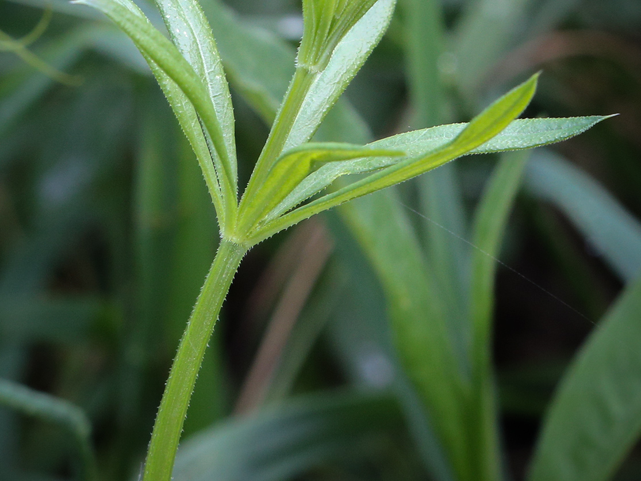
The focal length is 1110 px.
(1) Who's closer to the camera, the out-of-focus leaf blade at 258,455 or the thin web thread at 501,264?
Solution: the thin web thread
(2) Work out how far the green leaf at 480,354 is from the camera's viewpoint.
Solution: about 11.3 centimeters
